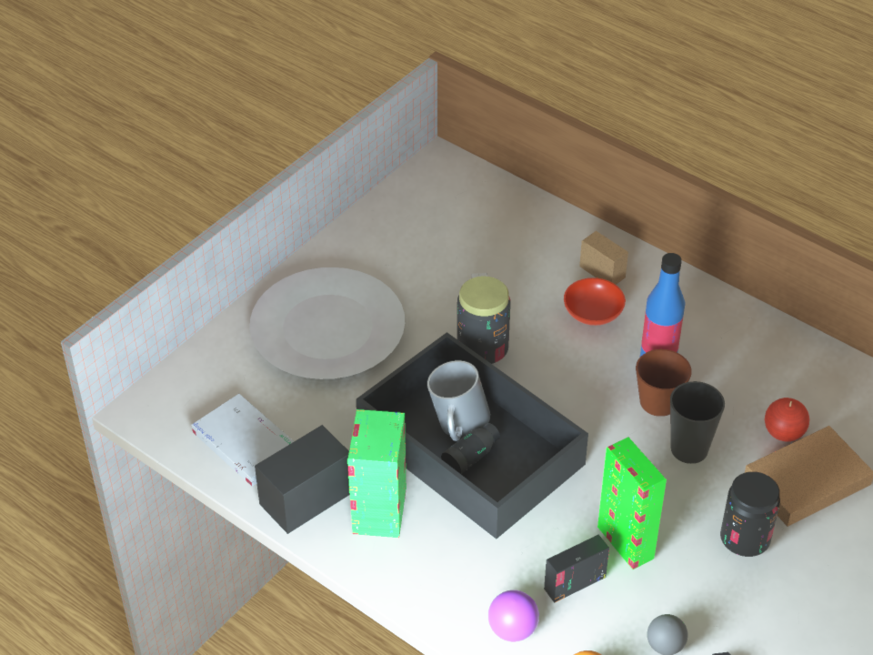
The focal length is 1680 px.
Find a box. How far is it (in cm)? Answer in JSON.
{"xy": [576, 568], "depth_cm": 237.6}
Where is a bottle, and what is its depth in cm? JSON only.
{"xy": [665, 308], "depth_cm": 261.1}
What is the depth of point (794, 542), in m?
2.485
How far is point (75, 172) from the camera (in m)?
4.291
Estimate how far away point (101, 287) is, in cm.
400.2
